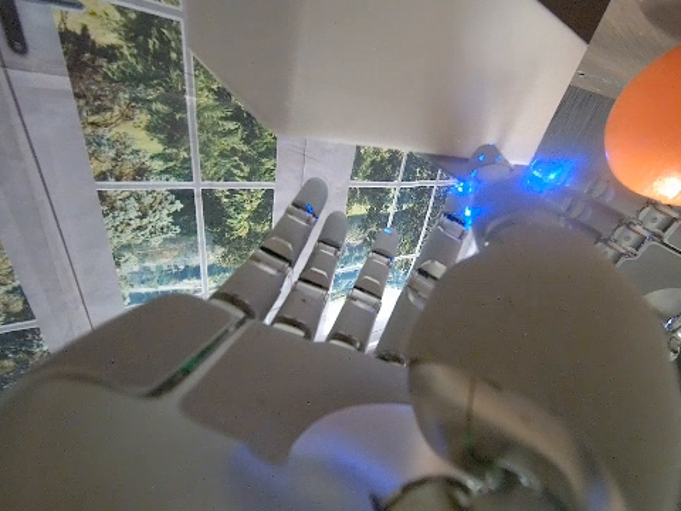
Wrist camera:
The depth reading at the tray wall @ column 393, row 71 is 103 mm.
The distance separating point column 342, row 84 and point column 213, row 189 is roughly 463 mm.
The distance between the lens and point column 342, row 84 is 98 mm.
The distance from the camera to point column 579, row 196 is 240 mm.
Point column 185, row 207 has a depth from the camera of 515 mm.
